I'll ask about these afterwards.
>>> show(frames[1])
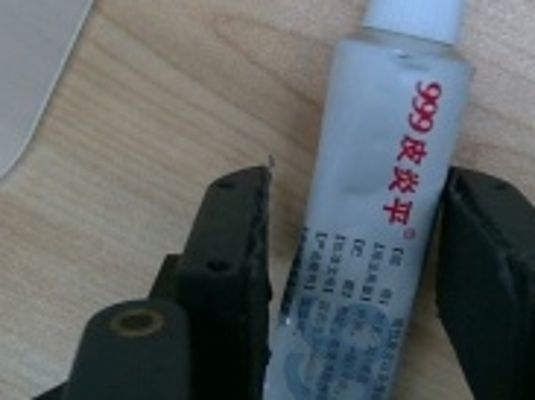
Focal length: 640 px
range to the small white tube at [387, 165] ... 8.8 centimetres.
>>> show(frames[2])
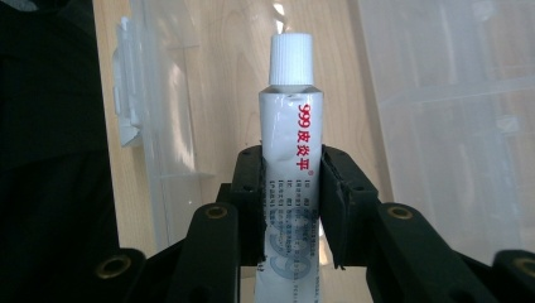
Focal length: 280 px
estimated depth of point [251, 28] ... 25.5 centimetres.
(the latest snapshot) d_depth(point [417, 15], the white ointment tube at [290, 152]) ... 17.7 centimetres.
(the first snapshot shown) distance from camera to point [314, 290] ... 9.8 centimetres.
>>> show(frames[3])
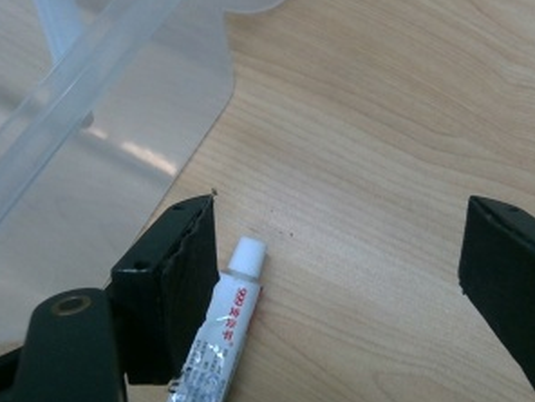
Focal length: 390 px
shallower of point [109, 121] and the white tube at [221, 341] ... The white tube at [221, 341].
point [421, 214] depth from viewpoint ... 19.4 centimetres.
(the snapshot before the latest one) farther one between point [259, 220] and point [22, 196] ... Point [22, 196].
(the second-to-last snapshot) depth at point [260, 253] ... 8.1 centimetres.
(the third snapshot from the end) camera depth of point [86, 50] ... 11.6 centimetres.
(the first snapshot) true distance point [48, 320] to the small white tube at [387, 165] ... 7.5 centimetres.
